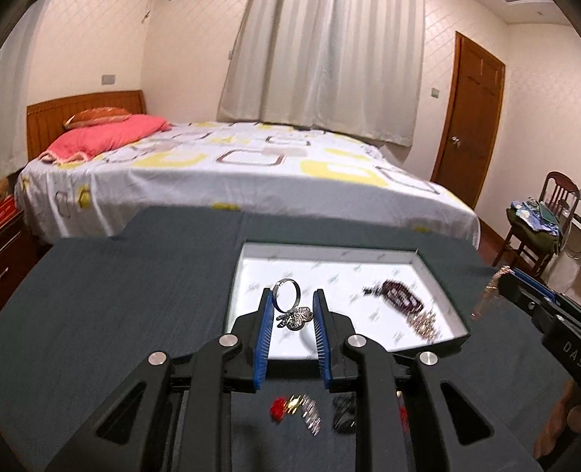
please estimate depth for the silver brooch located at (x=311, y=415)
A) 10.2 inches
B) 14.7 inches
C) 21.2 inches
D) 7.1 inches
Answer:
D)
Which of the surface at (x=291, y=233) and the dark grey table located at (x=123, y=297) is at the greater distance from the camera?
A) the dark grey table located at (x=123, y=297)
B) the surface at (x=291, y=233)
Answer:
B)
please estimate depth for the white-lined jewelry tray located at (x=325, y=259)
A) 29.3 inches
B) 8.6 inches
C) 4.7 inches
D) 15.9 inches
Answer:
D)
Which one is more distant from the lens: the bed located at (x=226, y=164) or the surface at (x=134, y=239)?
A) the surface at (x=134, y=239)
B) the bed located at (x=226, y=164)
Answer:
B)
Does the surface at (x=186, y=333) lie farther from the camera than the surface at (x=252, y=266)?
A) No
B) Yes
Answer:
A)
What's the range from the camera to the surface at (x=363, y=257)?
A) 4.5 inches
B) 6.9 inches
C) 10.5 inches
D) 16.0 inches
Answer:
D)
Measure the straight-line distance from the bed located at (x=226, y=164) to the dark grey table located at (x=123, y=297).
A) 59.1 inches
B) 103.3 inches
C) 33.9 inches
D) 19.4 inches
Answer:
D)
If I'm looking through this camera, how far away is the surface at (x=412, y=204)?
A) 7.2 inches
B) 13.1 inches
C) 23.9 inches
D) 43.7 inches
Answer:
C)
